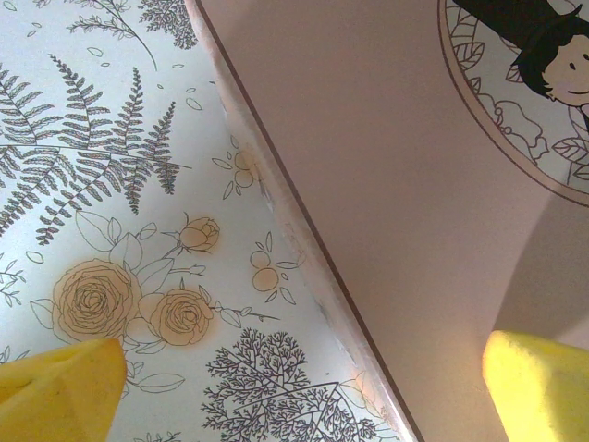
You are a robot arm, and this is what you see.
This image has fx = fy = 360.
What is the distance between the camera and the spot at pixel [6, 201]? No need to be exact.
Approximately 0.17 m

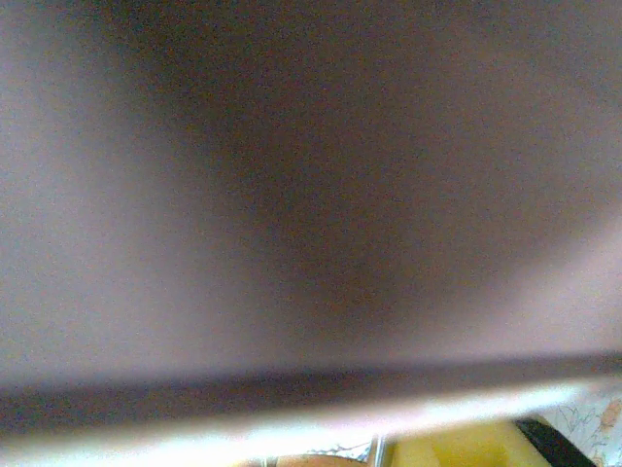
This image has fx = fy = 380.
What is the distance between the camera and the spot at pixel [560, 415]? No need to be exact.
Approximately 0.19 m

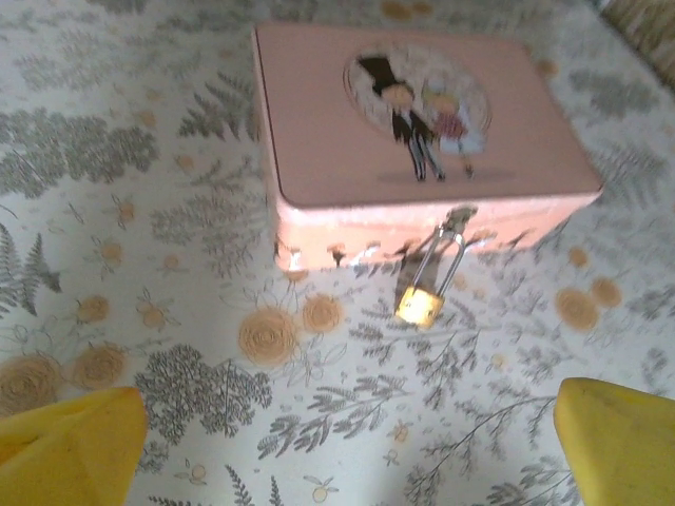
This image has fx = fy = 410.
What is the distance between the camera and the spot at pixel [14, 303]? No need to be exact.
Approximately 0.26 m

